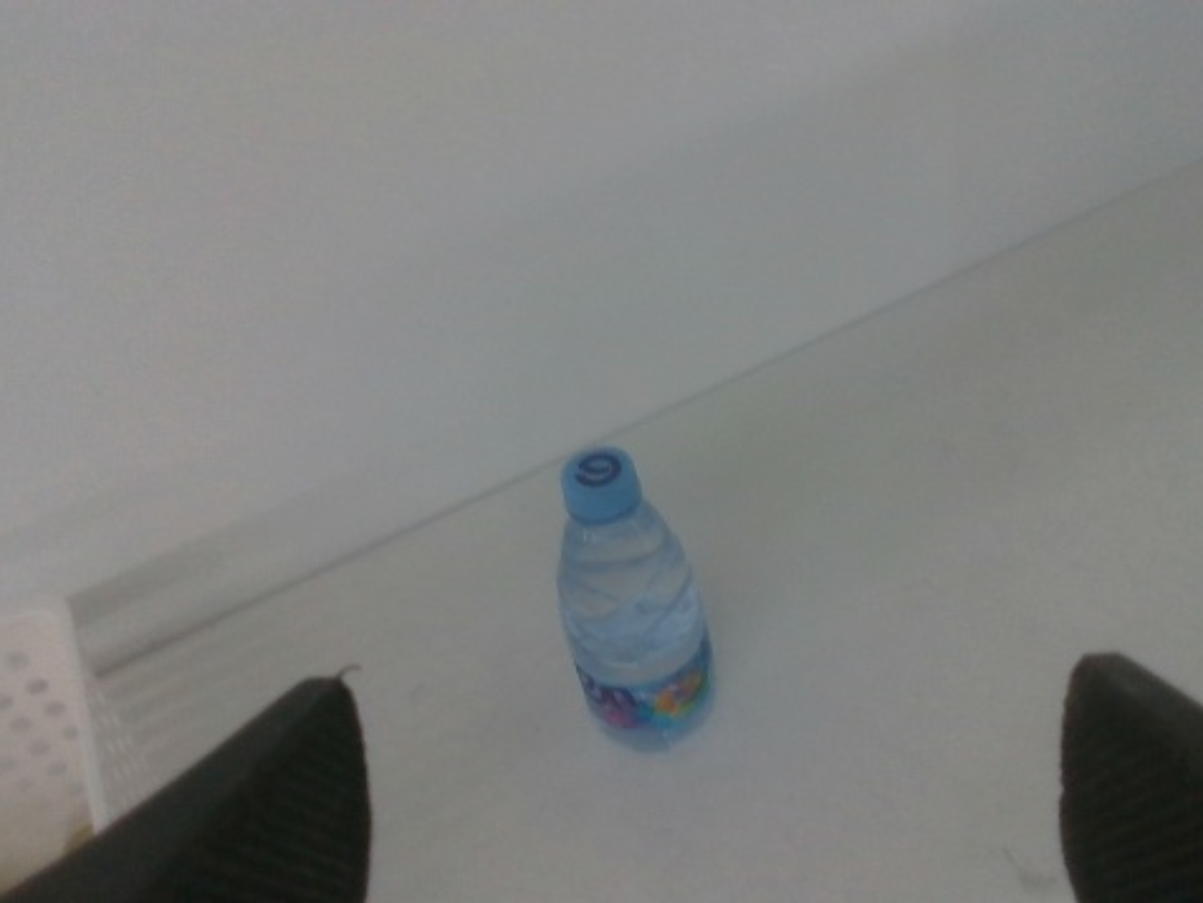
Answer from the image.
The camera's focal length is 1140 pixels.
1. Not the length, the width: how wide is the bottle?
Edge to edge, the bottle spans 5.9 cm.
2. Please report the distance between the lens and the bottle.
The distance between the lens and the bottle is 47.8 cm.
